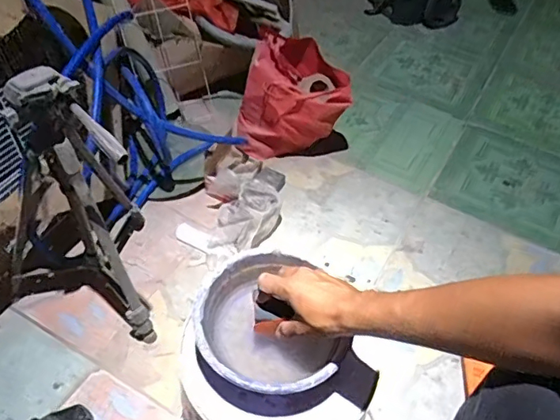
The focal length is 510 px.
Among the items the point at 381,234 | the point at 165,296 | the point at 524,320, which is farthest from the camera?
the point at 381,234

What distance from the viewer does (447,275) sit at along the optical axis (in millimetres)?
1208

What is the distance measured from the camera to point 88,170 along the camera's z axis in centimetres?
97.6

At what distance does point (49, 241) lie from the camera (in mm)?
1087

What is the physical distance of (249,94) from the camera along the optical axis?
4.383 ft

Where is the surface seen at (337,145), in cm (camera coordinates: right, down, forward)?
(16.3, -18.3, 145.8)

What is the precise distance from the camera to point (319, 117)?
1.31 m

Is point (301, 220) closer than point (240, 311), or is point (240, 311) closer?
point (240, 311)

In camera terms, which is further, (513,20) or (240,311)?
(513,20)

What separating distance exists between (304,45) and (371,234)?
1.604 ft

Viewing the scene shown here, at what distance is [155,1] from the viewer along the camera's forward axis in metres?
1.31

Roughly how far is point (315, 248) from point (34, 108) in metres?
0.69

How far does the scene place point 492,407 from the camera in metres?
0.43

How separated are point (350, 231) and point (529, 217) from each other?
47.3 cm

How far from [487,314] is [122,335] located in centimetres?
80.4

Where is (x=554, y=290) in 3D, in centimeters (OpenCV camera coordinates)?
(20.0, 5.9, 37.4)

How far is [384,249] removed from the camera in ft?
3.99

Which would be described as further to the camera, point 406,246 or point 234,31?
point 234,31

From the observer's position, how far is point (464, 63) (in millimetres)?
1805

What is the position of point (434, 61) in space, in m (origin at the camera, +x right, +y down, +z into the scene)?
(0.539, -0.517, 1.790)

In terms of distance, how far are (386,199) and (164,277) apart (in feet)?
1.93

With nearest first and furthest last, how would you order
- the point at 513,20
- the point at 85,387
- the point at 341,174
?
the point at 85,387
the point at 341,174
the point at 513,20

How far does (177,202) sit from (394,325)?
0.85 m
